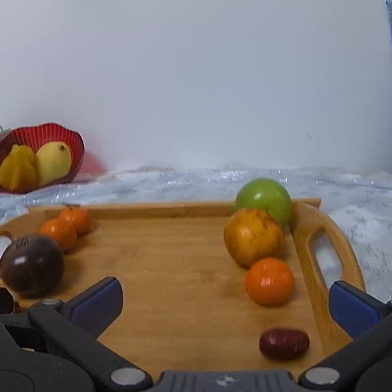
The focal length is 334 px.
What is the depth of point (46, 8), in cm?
60.0
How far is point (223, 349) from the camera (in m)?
0.204
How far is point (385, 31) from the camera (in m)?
0.601
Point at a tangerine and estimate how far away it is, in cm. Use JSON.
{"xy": [270, 281], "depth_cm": 23.2}
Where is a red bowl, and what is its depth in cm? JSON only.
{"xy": [77, 144], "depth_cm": 62.0}
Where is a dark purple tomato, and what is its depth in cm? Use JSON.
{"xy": [32, 265], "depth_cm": 23.7}
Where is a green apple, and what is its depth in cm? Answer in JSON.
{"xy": [263, 197], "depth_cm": 31.5}
